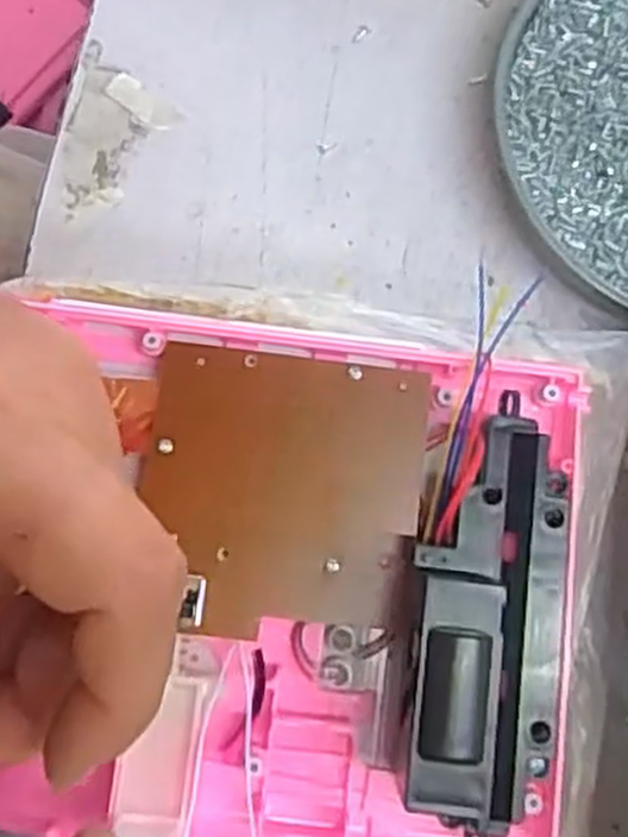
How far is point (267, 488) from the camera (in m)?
0.249
